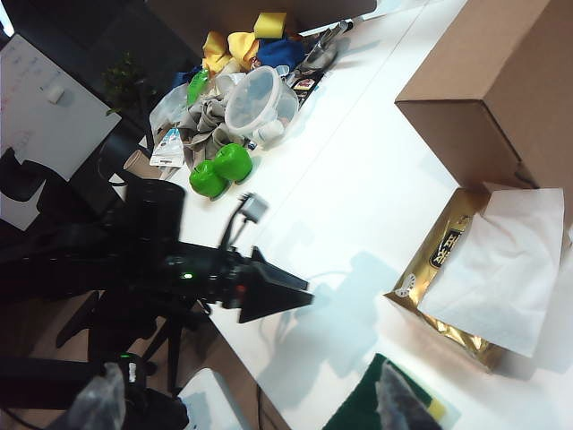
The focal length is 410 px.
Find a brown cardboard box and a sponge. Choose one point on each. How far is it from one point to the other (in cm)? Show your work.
Brown cardboard box: at (488, 98), depth ≈ 27.9 cm
Sponge: at (269, 26), depth ≈ 106.0 cm
Difference in the image plane ≈ 44.9 cm
Depth difference = 106.0 - 27.9 = 78.1 cm
Distance = sqrt(difference in the image plane^2 + depth difference^2) = sqrt(44.9^2 + 78.1^2) = 90.1 cm
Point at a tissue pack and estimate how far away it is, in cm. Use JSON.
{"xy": [408, 291], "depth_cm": 36.6}
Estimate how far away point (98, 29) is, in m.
3.57
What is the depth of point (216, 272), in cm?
42.7
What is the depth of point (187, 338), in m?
2.16
